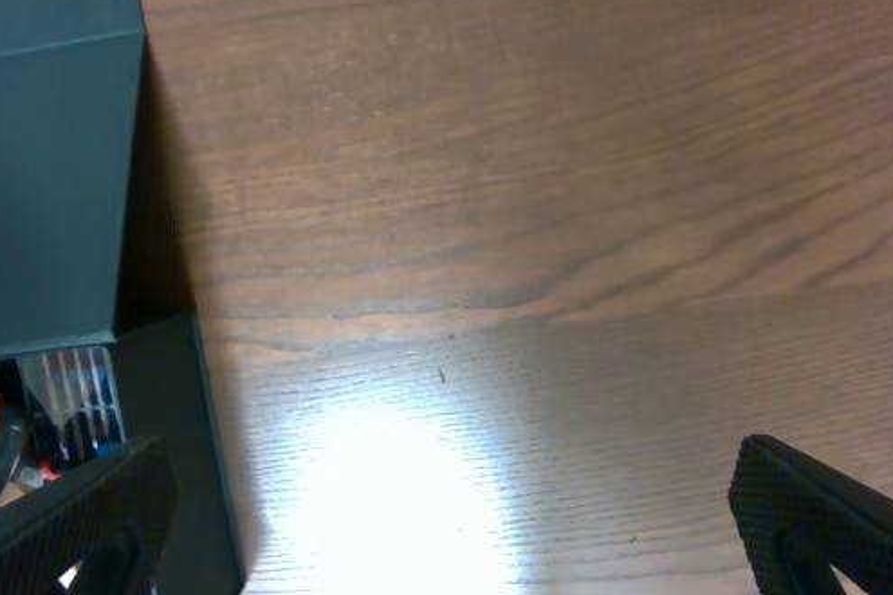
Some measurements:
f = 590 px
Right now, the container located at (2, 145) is 346 millimeters from the gripper tips.
